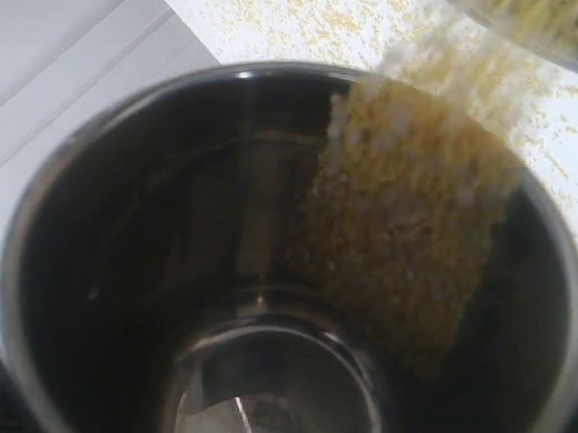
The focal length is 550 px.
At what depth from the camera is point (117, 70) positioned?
0.878m

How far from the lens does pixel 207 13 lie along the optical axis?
17.86 inches

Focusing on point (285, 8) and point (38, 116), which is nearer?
point (285, 8)

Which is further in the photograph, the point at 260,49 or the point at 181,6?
the point at 181,6

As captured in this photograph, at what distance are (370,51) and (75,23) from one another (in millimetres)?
680

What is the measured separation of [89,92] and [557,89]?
2.538 ft

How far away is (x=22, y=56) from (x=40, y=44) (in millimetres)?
32

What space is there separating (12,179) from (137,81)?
0.817 ft

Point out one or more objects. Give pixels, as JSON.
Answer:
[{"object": "steel cup", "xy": [189, 269]}]

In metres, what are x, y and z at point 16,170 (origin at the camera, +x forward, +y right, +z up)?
(0.838, -0.425, 0.072)

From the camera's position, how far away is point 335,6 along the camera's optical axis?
12.37 inches

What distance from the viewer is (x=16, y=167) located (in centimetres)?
83.7

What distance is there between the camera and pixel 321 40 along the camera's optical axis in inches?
14.01

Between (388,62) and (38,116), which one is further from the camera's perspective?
(38,116)

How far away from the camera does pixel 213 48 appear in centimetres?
50.5

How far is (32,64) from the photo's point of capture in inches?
32.59

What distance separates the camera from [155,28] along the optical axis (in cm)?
89.4

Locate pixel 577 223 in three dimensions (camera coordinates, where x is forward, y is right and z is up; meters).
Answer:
(0.322, 0.163, -0.004)
